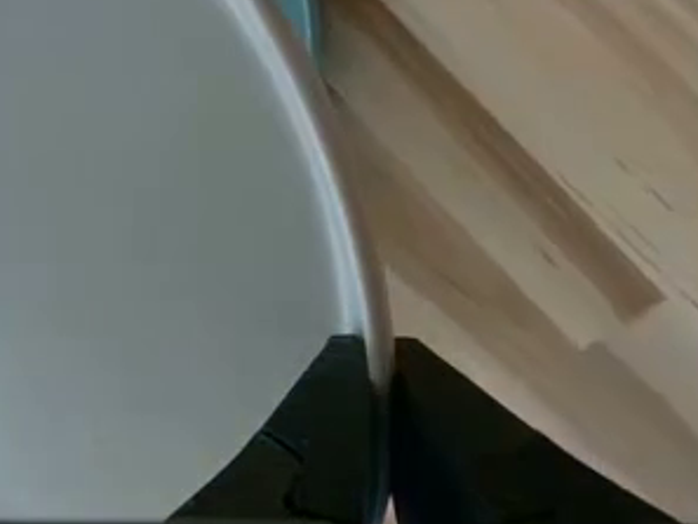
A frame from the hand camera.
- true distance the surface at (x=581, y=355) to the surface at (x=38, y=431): 23.9 centimeters.
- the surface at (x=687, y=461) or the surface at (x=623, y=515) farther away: The surface at (x=687, y=461).
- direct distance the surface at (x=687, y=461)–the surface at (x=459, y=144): 16.1 centimeters.
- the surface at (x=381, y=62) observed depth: 31.4 centimeters.
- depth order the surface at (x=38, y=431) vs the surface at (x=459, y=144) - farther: The surface at (x=459, y=144).
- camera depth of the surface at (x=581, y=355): 32.4 centimeters.
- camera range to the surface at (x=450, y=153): 31.6 centimeters.
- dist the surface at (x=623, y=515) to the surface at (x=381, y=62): 27.3 centimeters.
